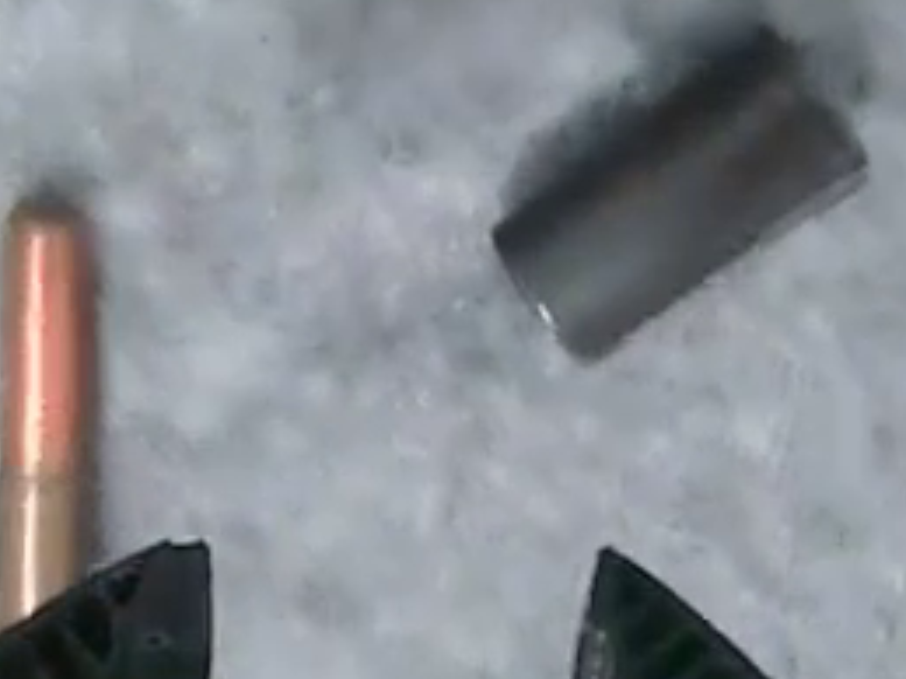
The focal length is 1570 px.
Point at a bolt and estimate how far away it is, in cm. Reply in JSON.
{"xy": [40, 411], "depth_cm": 17.0}
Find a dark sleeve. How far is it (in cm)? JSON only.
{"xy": [683, 190], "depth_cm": 15.1}
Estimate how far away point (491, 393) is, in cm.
17.6
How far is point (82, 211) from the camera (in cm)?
17.1
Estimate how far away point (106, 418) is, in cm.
17.9
